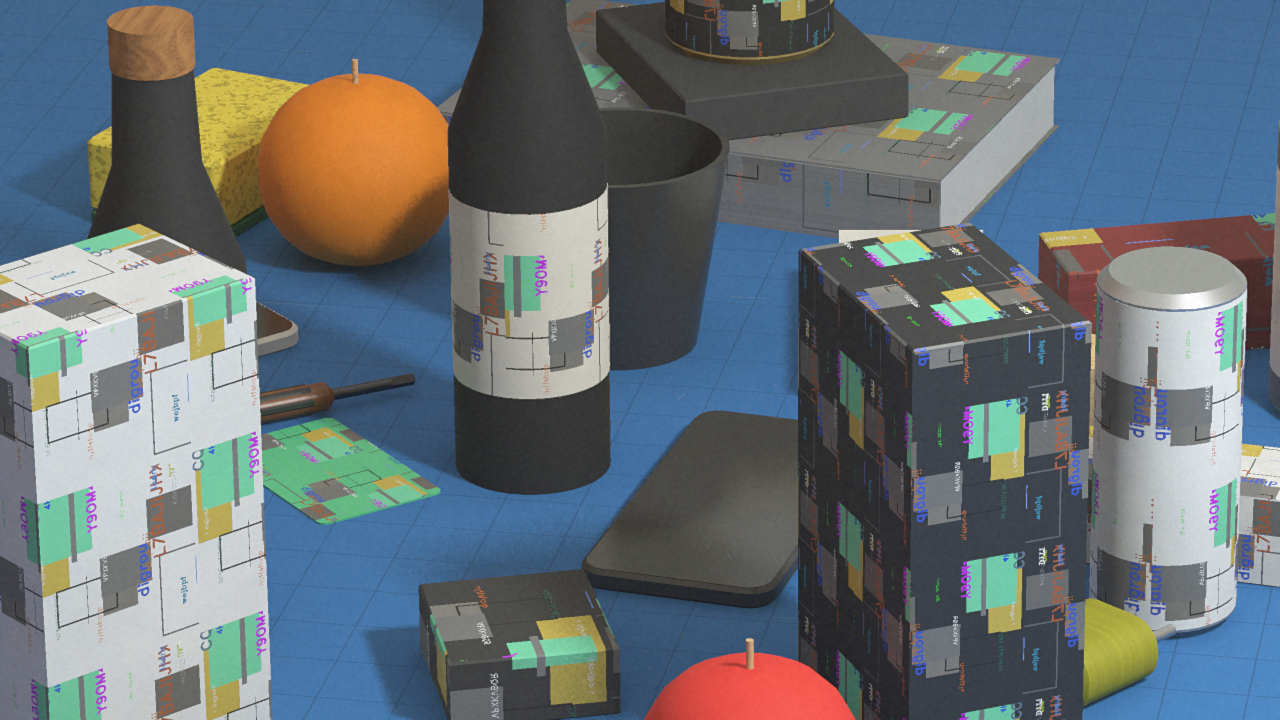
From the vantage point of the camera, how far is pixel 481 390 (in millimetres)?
2135

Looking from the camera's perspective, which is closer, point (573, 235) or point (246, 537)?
point (246, 537)

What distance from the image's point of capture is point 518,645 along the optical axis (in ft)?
6.446

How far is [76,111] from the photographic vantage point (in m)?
2.534

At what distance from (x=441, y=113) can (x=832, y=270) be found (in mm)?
564

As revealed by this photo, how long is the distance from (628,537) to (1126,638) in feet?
0.692

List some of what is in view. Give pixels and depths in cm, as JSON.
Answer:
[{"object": "can", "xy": [1168, 436], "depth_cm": 198.9}]

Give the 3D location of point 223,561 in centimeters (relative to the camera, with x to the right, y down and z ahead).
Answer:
(-14.2, 6.9, 191.8)

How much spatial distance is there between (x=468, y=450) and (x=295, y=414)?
92 mm

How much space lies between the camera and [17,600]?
1.883m

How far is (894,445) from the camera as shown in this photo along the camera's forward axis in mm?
1862

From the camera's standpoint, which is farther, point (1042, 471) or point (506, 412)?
point (506, 412)

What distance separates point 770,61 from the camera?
242.5cm

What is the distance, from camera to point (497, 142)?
2092mm

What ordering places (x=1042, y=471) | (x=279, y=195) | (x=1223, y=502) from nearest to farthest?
(x=1042, y=471) < (x=1223, y=502) < (x=279, y=195)

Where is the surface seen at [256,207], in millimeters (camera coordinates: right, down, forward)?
(-164, -65, 2400)

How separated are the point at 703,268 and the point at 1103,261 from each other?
0.526 ft

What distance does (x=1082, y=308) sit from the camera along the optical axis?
88.38 inches
